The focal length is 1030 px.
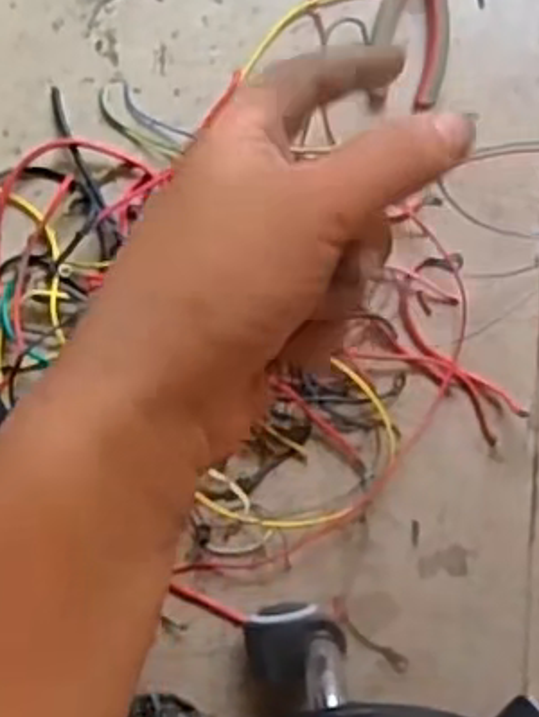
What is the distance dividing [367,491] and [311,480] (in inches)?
1.51

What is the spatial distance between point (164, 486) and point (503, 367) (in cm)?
46.4

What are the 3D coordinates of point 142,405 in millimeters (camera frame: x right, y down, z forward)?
(-31, 11, 256)

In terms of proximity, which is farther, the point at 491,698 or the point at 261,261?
the point at 491,698

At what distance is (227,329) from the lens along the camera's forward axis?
256mm

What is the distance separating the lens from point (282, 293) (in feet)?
0.845

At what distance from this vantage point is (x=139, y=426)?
0.257 m

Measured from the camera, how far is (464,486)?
69.8 centimetres

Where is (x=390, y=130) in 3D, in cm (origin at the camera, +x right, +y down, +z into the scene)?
(3.3, -6.2, 27.5)

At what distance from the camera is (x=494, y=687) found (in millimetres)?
686

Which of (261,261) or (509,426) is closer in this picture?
(261,261)

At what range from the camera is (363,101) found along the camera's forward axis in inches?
27.89

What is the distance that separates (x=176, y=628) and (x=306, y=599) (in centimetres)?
8.7

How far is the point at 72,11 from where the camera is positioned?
0.717 meters

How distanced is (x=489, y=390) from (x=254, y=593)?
0.685 feet

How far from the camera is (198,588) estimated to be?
2.252ft

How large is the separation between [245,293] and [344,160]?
45 mm

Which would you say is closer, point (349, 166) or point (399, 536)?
point (349, 166)

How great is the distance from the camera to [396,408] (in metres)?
0.694

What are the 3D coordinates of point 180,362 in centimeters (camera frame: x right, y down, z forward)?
(-2.2, 0.1, 25.6)

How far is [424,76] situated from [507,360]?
207mm
